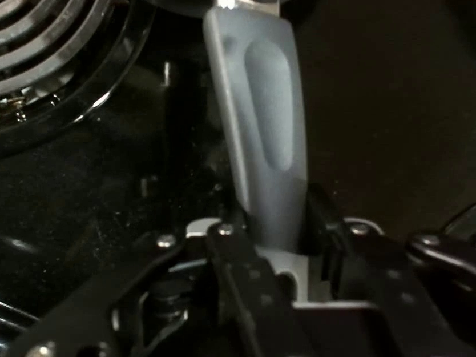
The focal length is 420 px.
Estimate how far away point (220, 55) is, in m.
0.155
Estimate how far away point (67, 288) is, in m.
0.245
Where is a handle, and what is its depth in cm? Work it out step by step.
Pixel: (250, 36)
Edge pixels: (243, 8), (292, 251)
Size in the image = √((292 − 243)² + (251 − 8)²) = 248 px
True size ≈ 9.4 cm
Depth = focal length × true size ÷ size in the image = 420 × 9.4 ÷ 248 = 15.9 cm
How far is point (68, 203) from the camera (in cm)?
24.4
